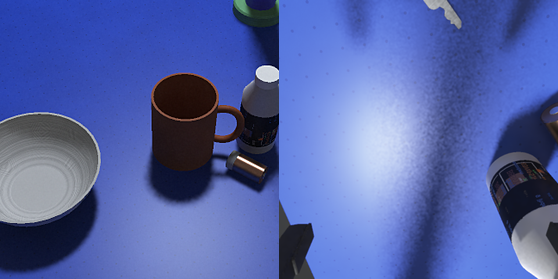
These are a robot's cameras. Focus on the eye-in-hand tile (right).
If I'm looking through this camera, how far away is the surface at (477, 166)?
~25.0 centimeters
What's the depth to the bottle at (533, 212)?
~17.7 centimeters
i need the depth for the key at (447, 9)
~18.9 centimeters
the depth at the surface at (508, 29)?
~19.9 centimeters
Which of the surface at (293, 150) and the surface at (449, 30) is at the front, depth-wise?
the surface at (449, 30)
